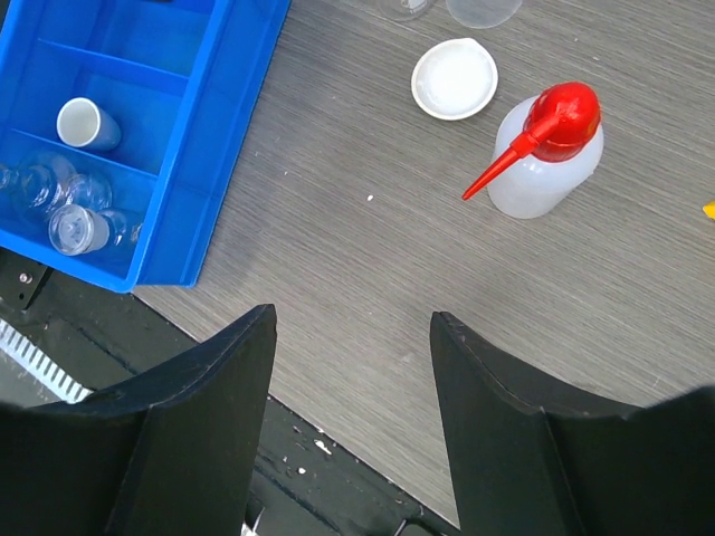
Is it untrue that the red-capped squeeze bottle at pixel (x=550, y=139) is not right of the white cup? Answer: Yes
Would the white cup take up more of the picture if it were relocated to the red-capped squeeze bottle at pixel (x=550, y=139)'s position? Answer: Yes
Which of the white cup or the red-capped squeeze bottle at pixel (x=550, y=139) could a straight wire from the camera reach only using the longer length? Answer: The white cup
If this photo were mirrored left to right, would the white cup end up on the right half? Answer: Yes
